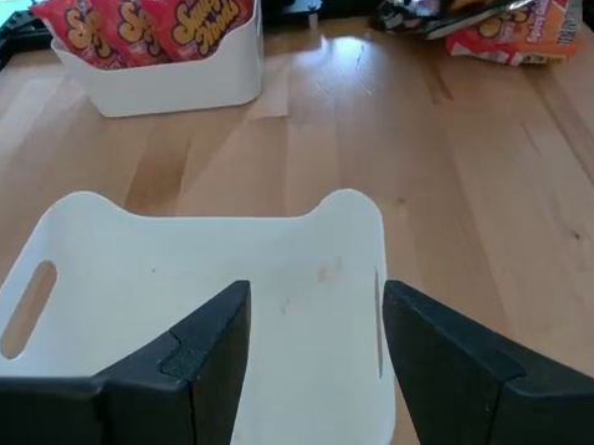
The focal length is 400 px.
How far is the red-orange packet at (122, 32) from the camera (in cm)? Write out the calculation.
Real size ≈ 4.4 cm
Edge pixels: (106, 40), (149, 20)
Size in pixels = √((149 − 106)² + (40 − 20)²) = 47 px
Distance from the camera = focal length × real size / size in pixels = 400 × 4.4 / 47 = 37.4 cm
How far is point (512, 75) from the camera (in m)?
0.40
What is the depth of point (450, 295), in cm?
26.2
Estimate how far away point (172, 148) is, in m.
0.39
